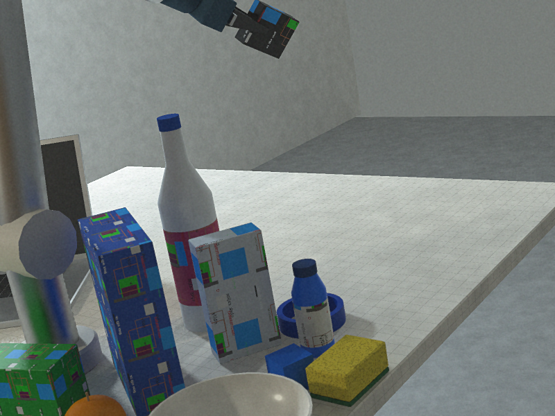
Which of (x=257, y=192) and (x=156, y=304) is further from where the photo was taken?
(x=257, y=192)

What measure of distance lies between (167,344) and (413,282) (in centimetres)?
41.1

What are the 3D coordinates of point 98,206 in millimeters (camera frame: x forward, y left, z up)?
(1934, 387, 2)

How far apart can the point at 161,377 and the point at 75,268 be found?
0.550 meters

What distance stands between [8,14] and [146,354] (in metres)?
0.440

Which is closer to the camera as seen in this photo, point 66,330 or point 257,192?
point 66,330

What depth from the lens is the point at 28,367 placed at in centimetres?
102.7

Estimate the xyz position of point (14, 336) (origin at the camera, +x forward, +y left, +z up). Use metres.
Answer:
(1.344, 0.394, -0.193)

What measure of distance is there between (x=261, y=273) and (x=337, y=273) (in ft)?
0.839

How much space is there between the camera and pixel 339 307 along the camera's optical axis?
3.923ft

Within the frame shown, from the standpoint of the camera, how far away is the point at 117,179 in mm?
2131

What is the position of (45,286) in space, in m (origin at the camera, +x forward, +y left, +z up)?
(1.154, 0.299, -0.101)

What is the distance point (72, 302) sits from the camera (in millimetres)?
1414

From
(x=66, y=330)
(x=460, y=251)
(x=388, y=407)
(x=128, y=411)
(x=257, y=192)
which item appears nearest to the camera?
(x=128, y=411)

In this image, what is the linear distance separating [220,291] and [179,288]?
13.6 centimetres

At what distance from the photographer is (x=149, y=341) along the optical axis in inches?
40.75

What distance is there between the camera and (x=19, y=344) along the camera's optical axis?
3.578 ft

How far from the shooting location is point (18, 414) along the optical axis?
1051mm

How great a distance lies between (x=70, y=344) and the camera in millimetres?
1066

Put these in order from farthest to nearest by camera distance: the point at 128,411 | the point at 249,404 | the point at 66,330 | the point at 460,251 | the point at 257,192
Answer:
the point at 257,192
the point at 460,251
the point at 66,330
the point at 128,411
the point at 249,404

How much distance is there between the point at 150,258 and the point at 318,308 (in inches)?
8.84

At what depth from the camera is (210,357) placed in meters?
1.173

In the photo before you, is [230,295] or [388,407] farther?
[388,407]
